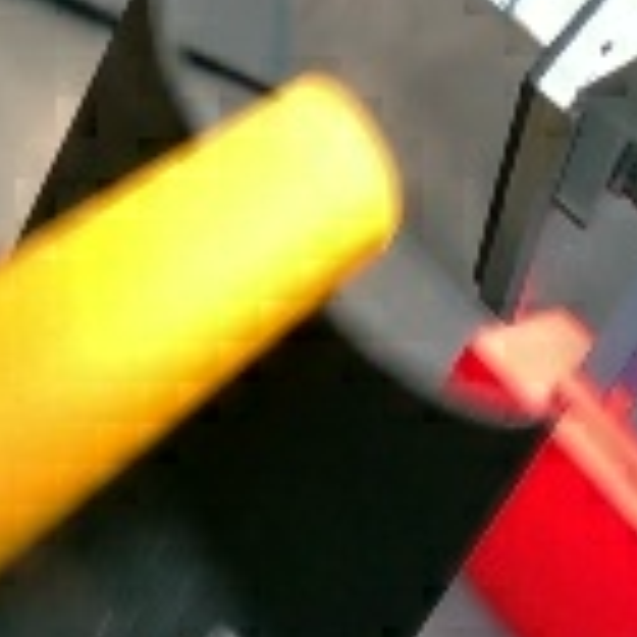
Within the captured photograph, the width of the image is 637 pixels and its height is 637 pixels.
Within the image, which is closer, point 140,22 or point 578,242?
point 140,22

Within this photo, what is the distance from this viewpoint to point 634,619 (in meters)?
0.26

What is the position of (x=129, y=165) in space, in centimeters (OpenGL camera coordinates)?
(-4.5, 2.7, -18.5)

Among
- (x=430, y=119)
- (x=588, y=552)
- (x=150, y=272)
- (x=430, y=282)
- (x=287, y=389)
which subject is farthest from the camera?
(x=430, y=119)

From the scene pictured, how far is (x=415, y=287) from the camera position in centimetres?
50.2

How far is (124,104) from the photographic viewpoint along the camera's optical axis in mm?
185

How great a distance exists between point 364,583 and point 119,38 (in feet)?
0.36

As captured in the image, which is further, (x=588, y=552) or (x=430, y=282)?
(x=430, y=282)

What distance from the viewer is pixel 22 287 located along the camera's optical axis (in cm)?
12.3

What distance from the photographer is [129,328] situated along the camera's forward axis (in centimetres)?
12.5

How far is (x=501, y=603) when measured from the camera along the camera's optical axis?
27.3cm

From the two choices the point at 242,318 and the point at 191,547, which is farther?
the point at 191,547

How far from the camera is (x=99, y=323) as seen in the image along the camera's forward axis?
0.12 meters

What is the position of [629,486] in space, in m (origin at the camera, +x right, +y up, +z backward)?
(0.104, -0.042, -0.275)

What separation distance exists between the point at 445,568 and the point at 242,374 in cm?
5.2

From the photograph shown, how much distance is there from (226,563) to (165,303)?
0.06 metres

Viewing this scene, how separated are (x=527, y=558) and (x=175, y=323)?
0.18 metres

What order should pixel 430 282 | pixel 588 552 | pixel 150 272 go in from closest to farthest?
pixel 150 272 < pixel 588 552 < pixel 430 282

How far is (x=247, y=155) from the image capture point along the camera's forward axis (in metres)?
0.15

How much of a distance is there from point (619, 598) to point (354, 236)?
155 mm

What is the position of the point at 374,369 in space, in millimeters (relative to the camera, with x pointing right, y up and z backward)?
(11, -7, -162)

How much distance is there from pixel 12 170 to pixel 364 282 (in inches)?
8.95

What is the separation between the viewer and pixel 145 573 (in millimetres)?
160
